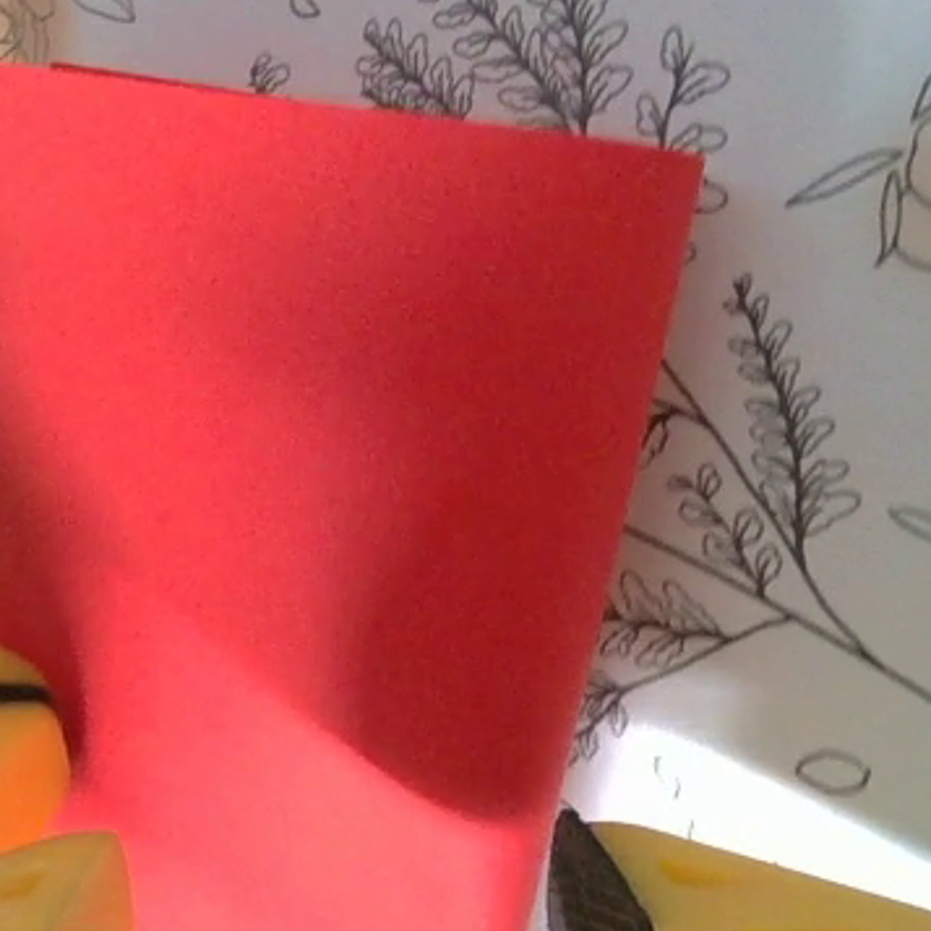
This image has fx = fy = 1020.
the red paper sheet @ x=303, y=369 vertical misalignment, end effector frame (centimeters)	3.6 up
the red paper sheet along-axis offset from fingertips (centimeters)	3.5
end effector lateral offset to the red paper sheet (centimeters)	0.4 left
